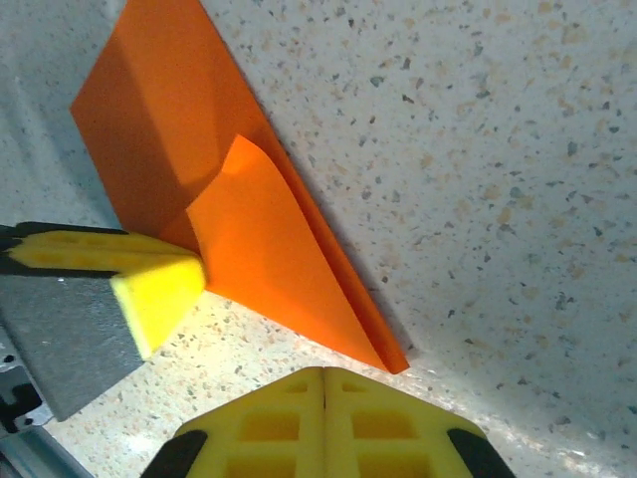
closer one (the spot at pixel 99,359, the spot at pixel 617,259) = spot at pixel 617,259
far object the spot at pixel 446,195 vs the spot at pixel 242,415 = spot at pixel 446,195
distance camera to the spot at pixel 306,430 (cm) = 6.4
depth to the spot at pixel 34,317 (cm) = 11.9
